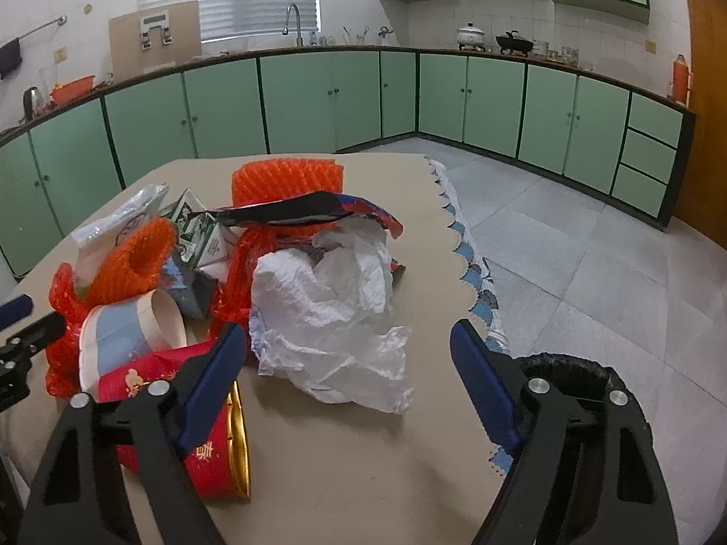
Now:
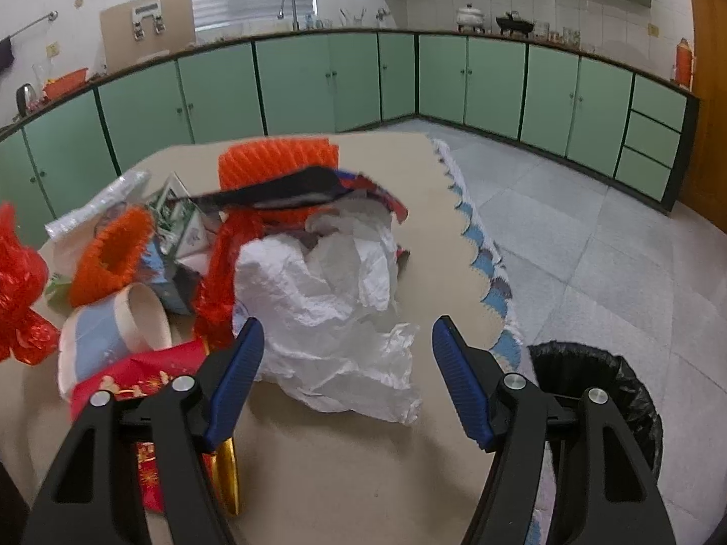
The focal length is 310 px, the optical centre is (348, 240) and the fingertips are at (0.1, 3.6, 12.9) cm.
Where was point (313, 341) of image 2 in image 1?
[320, 340]
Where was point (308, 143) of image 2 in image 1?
[316, 163]
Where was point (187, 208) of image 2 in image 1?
[204, 221]
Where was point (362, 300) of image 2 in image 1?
[362, 304]
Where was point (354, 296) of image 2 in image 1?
[355, 301]
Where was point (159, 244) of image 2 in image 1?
[178, 253]
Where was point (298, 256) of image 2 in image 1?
[307, 267]
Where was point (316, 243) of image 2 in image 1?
[322, 257]
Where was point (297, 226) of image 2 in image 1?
[305, 241]
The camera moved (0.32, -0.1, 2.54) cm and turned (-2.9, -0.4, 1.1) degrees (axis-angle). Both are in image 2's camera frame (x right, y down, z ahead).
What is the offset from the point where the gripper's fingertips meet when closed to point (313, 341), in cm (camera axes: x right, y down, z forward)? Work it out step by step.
Match in image 1: (320, 340)
Lens distortion: small
With the camera's turn undone = (320, 340) rotated by (2.9, 0.4, -1.1) degrees = (324, 323)
Shift in y = 323 - 341 = -18 px
Pixels from centre = 323 - 240 = 83 px
Depth = (focal length * move down - pixels from centre * move ahead) / shift = (310 * (-0.1) - 83 * 2.54) / (-18) = (-31 - 210.82) / (-18) = -241.82 / (-18) = 13.4 cm
Right of the camera: about -1.6 cm
Down from the camera: about 4.6 cm
Offset = (right, down, depth) - fingertips = (-1.6, 4.6, 13.4) - (0.1, 3.6, 12.9) = (-1.7, 1.0, 0.5) cm
Would the fingertips close on that exact spot? maybe
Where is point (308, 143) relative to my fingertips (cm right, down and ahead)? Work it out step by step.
Match in image 1: (316, 163)
Lens distortion: small
With the camera's turn undone = (316, 163) rotated by (2.9, 0.4, -1.1) degrees = (316, 147)
Shift in x = 316 - 308 = 8 px, too small to triangulate
Depth: about 24.1 cm
Right of the camera: about -3.2 cm
Down from the camera: about -7.8 cm
Offset = (right, down, depth) - fingertips = (-3.2, -7.8, 24.1) - (0.1, 3.6, 12.9) = (-3.3, -11.4, 11.2) cm
Would the fingertips close on that exact spot? no
